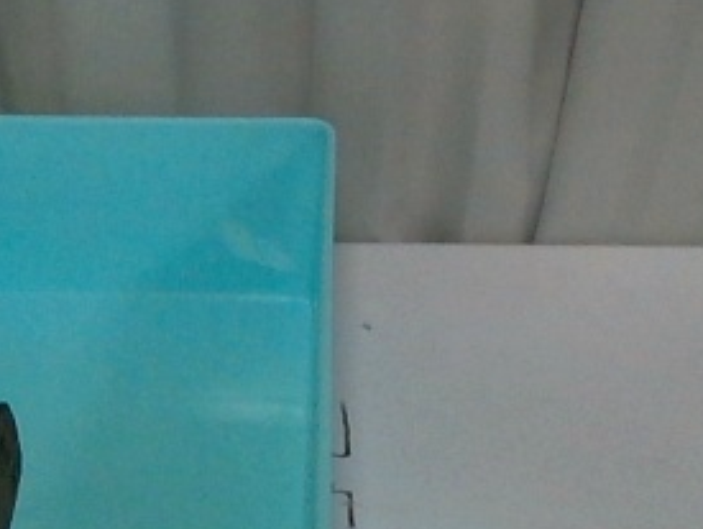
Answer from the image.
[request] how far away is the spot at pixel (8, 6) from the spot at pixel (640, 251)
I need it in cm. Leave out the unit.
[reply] 36.9
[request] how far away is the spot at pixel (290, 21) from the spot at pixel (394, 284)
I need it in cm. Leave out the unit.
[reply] 15.3
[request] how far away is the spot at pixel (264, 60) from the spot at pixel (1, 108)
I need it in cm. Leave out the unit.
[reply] 14.0
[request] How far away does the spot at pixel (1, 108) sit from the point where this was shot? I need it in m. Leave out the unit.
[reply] 0.519
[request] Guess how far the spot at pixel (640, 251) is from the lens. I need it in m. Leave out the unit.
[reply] 0.589
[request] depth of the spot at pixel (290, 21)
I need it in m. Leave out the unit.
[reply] 0.496
